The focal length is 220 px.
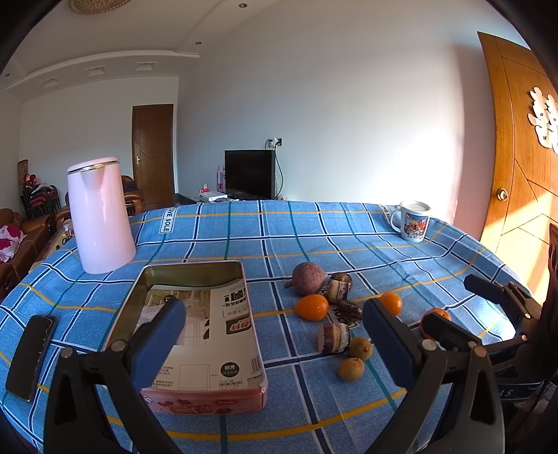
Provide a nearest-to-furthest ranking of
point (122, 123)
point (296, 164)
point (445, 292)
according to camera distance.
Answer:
point (445, 292)
point (296, 164)
point (122, 123)

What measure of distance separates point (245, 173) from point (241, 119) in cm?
71.7

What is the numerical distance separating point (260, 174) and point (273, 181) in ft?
0.528

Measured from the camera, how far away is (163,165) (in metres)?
3.825

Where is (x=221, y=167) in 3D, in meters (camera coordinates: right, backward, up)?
(-0.622, -2.448, 0.866)

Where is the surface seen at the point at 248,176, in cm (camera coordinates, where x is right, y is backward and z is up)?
(-22.8, -194.1, 58.7)

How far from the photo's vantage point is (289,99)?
1550mm

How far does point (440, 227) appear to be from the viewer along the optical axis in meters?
0.484

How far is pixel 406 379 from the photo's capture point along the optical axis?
0.055 meters

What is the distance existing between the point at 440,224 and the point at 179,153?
4375mm

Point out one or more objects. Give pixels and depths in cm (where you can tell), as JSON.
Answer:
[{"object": "wooden door", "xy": [520, 157]}, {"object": "black phone", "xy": [31, 353]}, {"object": "pink kettle", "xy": [99, 217], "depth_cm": 29.5}]

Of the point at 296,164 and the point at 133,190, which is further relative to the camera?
the point at 133,190

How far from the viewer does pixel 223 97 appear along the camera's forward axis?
87.85 inches

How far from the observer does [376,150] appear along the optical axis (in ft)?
3.863

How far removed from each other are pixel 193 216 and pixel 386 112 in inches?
50.52

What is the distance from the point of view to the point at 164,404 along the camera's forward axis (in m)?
0.118

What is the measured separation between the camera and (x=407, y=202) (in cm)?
52.2

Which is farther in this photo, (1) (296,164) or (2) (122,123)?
(2) (122,123)
